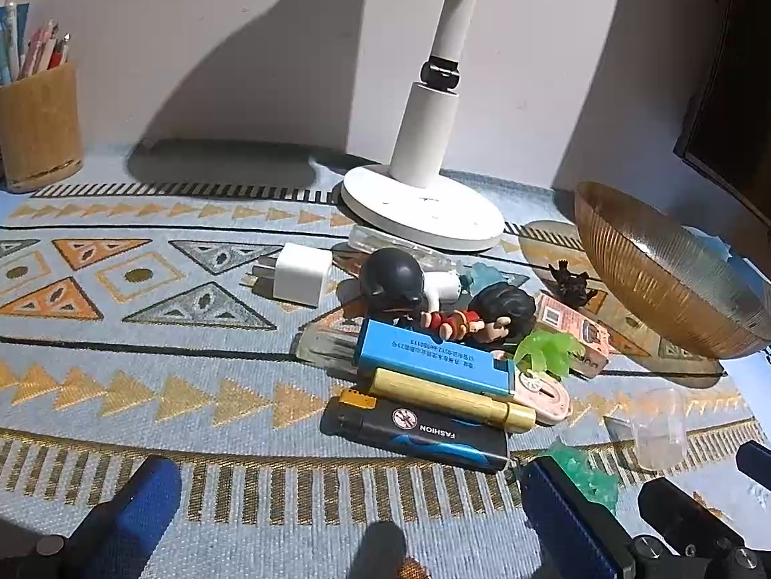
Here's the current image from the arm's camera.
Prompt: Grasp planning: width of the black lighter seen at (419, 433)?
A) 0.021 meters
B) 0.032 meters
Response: A

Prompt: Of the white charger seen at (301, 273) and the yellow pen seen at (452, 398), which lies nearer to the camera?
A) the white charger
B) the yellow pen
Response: B

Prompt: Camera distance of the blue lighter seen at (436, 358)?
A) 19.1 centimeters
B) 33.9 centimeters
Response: A

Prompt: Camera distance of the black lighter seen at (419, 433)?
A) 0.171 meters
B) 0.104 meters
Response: A

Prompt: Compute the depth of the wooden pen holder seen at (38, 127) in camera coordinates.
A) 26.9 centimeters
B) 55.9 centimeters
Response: A

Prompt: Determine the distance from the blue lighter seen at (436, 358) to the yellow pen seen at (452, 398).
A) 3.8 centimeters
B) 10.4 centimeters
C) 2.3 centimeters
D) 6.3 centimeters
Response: C

